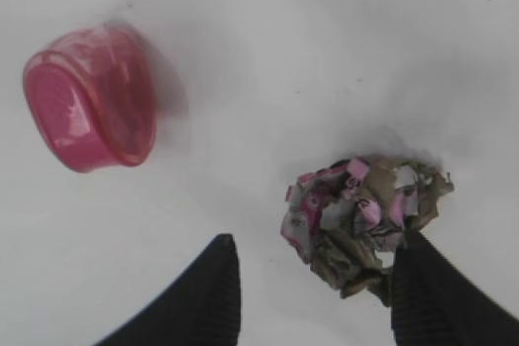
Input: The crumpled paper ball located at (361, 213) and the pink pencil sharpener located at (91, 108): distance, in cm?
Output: 8.2
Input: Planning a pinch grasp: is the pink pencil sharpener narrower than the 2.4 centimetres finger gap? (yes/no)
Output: No
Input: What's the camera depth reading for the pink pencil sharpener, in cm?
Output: 12.6
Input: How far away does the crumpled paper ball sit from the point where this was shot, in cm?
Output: 15.1
